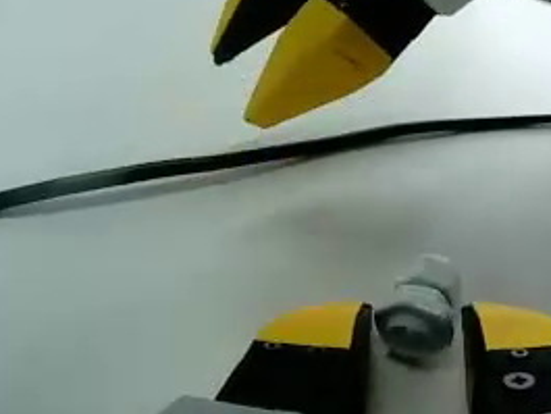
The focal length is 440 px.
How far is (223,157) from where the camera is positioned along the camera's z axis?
18.1 centimetres

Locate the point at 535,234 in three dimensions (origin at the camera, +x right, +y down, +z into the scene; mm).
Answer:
(109, 16, 165)

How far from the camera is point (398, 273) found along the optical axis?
151 mm

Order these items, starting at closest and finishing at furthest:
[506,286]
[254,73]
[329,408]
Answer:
[329,408]
[506,286]
[254,73]

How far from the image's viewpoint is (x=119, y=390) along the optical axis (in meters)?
0.115

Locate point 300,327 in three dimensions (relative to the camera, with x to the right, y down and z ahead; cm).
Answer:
(0.4, 2.8, 10.2)

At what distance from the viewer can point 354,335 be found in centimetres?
10.0

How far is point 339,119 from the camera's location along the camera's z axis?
8.51 inches

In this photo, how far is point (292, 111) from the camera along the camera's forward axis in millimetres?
144

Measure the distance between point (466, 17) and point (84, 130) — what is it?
1.148 feet

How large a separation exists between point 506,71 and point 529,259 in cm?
18.6

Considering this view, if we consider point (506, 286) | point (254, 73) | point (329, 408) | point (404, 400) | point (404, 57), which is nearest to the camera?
point (329, 408)

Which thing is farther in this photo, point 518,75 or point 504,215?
point 518,75

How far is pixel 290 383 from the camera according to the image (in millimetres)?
81

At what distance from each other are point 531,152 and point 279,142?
5.32 inches

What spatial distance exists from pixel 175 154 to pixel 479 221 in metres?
0.131

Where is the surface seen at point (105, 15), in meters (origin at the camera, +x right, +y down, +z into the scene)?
(-0.129, -0.122, 0.277)

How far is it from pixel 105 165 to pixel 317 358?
0.127 metres

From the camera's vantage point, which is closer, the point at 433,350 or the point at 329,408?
the point at 329,408

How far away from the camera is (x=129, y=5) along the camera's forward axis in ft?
0.955

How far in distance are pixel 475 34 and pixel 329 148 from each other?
0.231 m

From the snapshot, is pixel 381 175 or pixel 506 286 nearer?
pixel 506 286

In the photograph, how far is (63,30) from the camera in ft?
0.835
